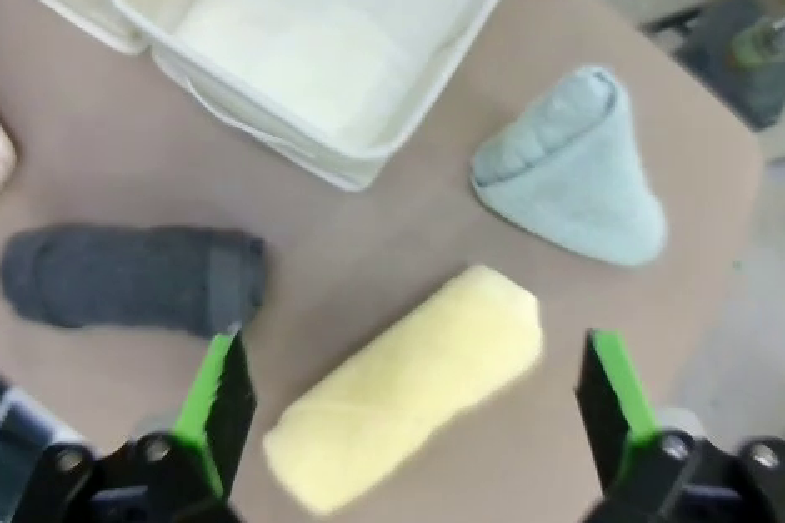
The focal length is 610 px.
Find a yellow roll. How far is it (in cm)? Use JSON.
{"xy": [405, 387], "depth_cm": 41.3}
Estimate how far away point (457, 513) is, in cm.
47.9
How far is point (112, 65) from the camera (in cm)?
46.4
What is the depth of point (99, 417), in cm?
43.2
